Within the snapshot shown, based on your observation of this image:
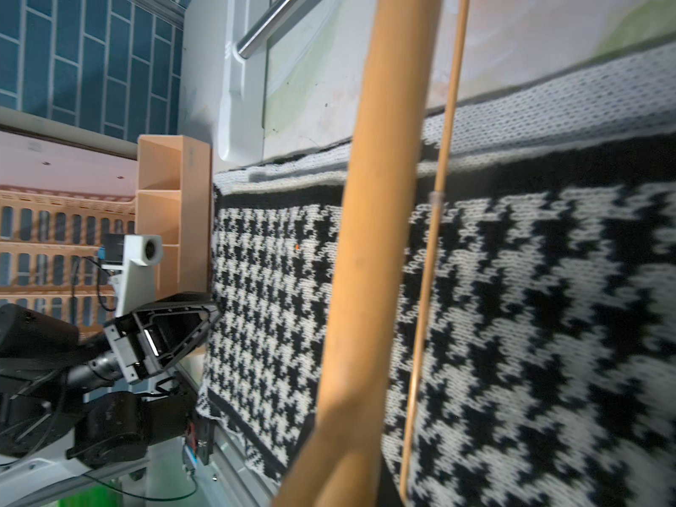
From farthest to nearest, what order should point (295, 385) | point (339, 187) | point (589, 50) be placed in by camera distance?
point (295, 385) → point (339, 187) → point (589, 50)

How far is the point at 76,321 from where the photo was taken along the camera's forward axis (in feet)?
1.82

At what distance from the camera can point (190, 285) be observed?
1.431 ft

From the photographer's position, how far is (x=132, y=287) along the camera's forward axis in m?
0.29

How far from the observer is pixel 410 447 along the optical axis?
0.522ft

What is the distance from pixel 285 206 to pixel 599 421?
9.01 inches

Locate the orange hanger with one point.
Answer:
(373, 245)

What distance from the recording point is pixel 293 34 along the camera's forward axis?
1.055 feet

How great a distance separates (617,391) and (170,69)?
907 millimetres

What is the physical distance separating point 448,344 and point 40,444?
1.353 ft

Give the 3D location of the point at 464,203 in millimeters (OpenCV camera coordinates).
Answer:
(66, -24, 152)

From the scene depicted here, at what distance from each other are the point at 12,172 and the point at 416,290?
0.61m

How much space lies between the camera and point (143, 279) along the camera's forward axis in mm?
304

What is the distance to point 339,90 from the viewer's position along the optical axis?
10.30 inches

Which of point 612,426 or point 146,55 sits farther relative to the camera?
point 146,55

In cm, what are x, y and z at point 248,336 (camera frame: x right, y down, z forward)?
(-9.3, 8.1, 29.1)

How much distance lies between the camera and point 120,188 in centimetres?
50.1

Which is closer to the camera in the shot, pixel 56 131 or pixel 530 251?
pixel 530 251
